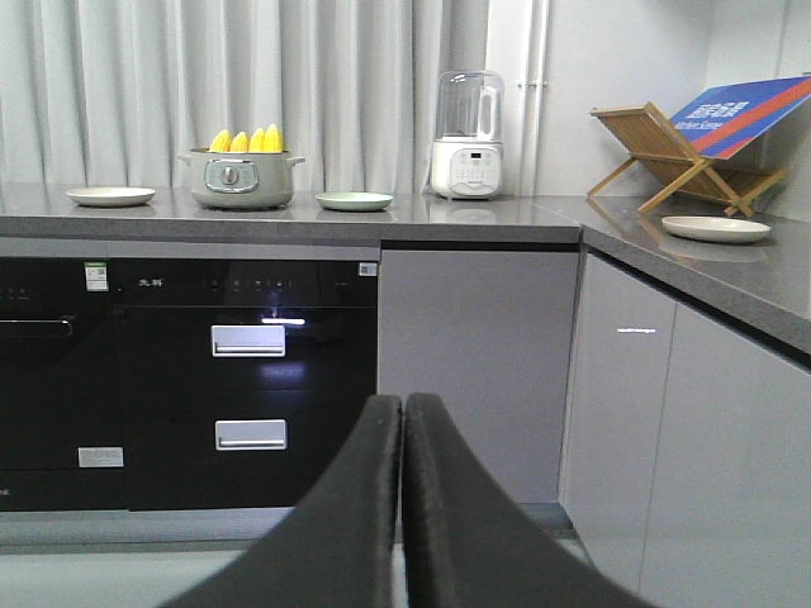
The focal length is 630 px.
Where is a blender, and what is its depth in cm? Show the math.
Pixel: (468, 134)
Edges: (466, 71), (466, 198)
Span in pixels = 198 - 71 = 127 px
True span ≈ 37.3 cm
Distance from the camera = focal length * true span / span in pixels = 630 * 37.3 / 127 = 185.0 cm
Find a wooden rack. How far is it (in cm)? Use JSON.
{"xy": [665, 157], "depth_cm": 173.2}
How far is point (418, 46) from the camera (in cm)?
194.9
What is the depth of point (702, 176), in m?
1.642
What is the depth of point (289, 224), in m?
1.384
